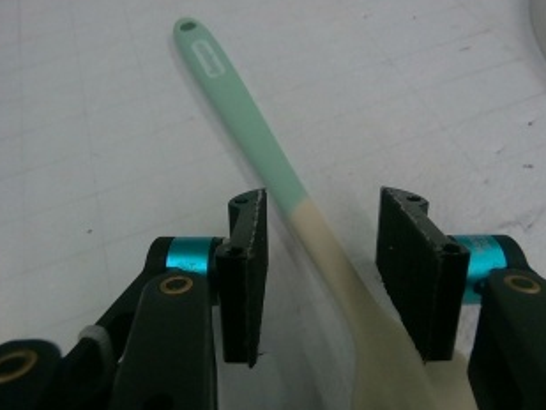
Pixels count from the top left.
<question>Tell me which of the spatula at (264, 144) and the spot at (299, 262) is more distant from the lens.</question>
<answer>the spatula at (264, 144)</answer>
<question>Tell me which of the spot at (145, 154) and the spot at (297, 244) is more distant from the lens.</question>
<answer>the spot at (145, 154)</answer>
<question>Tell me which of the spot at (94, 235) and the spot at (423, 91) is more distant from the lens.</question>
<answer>the spot at (423, 91)</answer>
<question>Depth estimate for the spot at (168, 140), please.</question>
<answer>about 5.4 in</answer>
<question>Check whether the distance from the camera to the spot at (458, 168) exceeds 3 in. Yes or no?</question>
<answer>yes</answer>
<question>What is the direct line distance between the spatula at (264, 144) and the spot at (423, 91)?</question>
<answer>about 2.5 in</answer>
